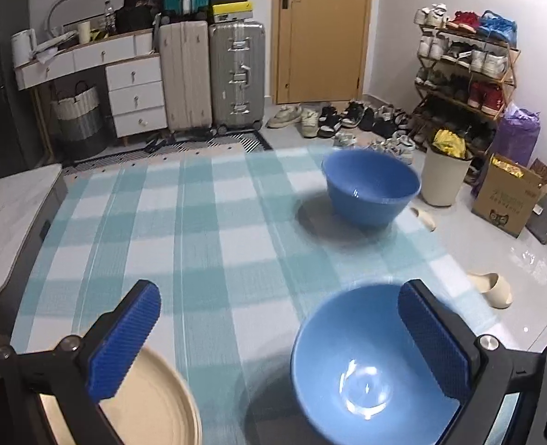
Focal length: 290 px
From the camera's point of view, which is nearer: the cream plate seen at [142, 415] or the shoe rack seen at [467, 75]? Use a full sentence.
Between the cream plate seen at [142, 415] and the shoe rack seen at [467, 75], the one that comes first in depth is the cream plate.
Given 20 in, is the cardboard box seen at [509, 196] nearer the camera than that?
no
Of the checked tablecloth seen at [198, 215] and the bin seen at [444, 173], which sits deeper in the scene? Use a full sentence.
Between the checked tablecloth seen at [198, 215] and the bin seen at [444, 173], the more distant from the lens is the bin.
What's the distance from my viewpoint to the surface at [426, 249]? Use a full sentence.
The z-distance from the camera to the surface at [426, 249] is 414 mm.
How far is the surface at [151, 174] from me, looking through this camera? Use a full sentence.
Seen from the camera, the surface at [151, 174] lies at a depth of 570 mm.
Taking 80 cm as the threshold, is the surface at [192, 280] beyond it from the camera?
no
